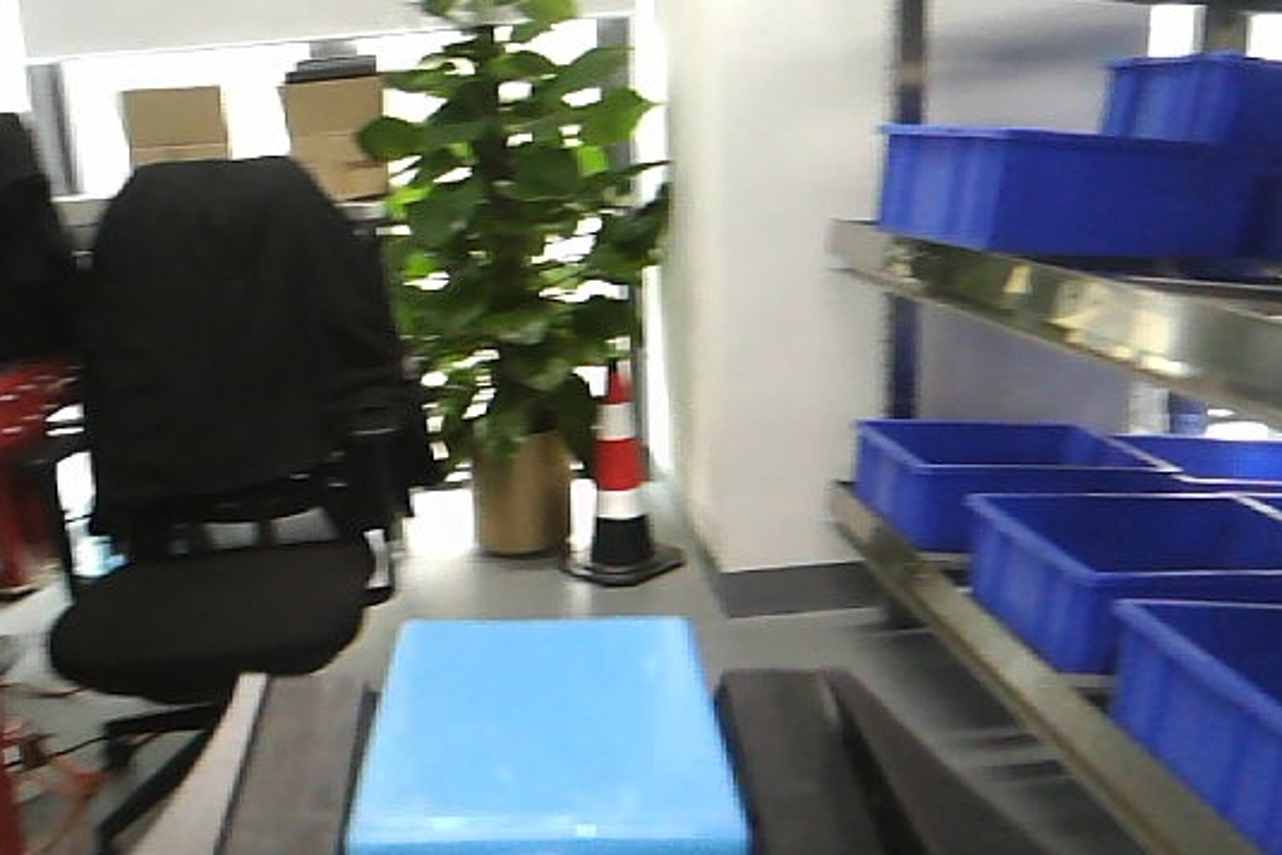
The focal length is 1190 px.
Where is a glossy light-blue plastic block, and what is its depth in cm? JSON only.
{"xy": [547, 829], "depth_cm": 8.4}
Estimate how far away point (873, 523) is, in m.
2.183
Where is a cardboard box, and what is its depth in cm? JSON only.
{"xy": [168, 123], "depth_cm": 268.7}
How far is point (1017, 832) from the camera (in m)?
0.086
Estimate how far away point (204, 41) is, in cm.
301.2
